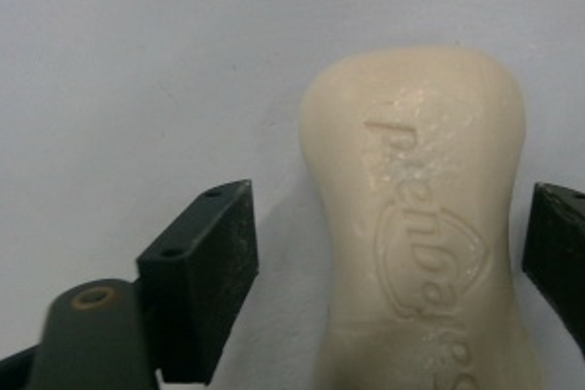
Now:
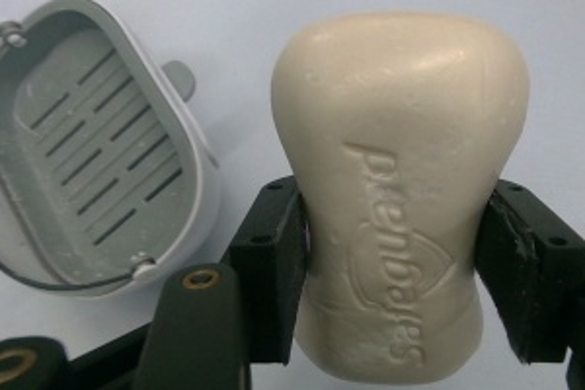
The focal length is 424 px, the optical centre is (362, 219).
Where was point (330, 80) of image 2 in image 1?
moved
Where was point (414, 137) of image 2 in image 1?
moved
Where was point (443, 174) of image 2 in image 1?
moved
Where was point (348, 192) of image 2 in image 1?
moved
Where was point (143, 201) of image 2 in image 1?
out of view
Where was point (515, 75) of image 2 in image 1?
moved
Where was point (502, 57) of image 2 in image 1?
moved
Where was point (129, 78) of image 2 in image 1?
out of view
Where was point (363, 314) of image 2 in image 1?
moved
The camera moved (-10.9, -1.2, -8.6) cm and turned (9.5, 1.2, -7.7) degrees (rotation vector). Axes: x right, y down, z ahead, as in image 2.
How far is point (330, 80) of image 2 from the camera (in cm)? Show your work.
Same point in image 1: it moved, so can't triangulate
Depth ≈ 8.0 cm
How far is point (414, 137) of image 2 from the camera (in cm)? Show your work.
Same point in image 1: it moved, so can't triangulate
Depth ≈ 8.2 cm
